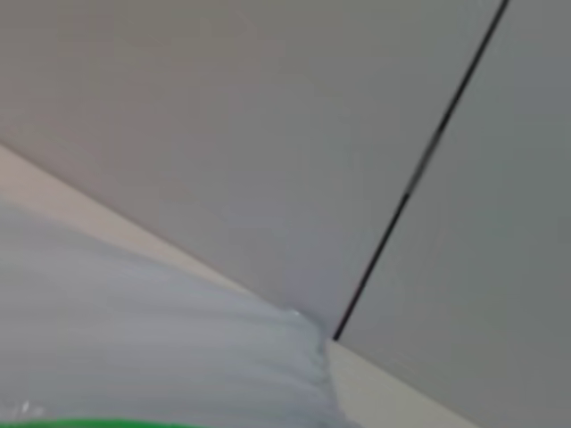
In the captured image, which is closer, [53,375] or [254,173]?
[53,375]

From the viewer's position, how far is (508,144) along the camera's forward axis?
0.343 m

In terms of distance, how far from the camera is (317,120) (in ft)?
1.259

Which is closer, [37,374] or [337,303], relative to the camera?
[37,374]

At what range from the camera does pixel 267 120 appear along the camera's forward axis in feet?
1.296

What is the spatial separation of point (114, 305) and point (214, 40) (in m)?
0.201

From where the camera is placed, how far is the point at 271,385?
33.4 centimetres

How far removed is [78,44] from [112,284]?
0.655 ft

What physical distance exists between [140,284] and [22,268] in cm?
7.3

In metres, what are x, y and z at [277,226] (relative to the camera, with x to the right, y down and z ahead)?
(-0.010, 0.008, 0.404)

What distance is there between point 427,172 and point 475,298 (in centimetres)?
9.0

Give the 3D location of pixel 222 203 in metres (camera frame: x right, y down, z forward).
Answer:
(-0.053, -0.009, 0.415)

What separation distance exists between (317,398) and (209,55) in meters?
0.253

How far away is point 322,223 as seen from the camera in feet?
1.286

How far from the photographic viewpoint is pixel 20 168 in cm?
45.9

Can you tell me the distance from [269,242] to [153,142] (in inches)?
4.78

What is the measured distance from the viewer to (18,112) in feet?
1.526

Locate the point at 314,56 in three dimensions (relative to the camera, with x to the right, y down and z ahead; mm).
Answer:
(16, -111, 379)

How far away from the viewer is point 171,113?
0.416 m

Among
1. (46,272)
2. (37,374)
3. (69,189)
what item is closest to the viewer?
(37,374)

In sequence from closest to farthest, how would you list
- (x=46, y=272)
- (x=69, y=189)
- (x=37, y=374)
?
(x=37, y=374) < (x=46, y=272) < (x=69, y=189)

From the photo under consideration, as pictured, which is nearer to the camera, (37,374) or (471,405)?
(37,374)

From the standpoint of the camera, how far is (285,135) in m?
0.392
